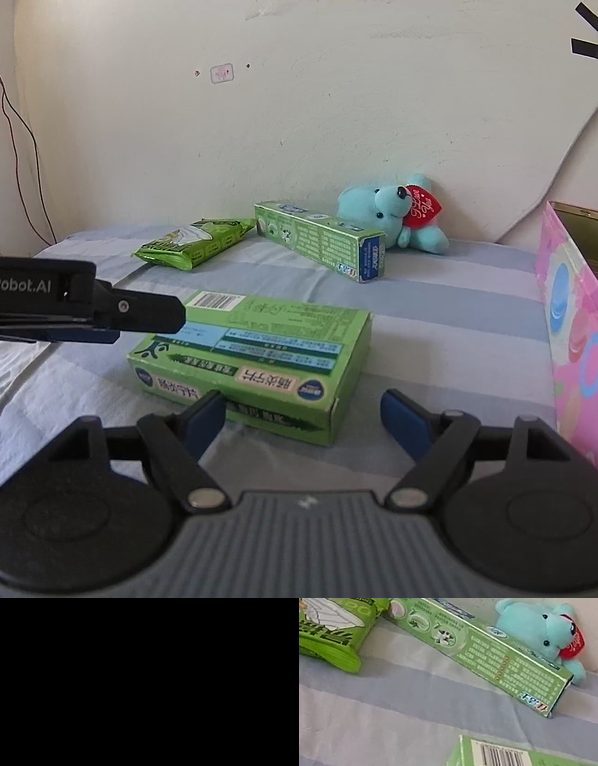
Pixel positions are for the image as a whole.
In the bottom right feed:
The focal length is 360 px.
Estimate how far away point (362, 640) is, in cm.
26.6
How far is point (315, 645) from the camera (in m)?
0.232
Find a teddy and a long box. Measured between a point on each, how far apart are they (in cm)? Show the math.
Teddy: at (539, 630), depth ≈ 34.1 cm
Long box: at (482, 644), depth ≈ 31.2 cm
Gap in the image plane ≈ 6.1 cm
Depth gap = 34.1 − 31.2 = 2.9 cm
Straight-line distance = √(gap in the image plane² + depth gap²) = √(6.1² + 2.9²) = 6.8 cm
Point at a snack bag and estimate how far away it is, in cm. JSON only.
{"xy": [314, 625], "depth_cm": 24.1}
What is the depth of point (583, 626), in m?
0.417
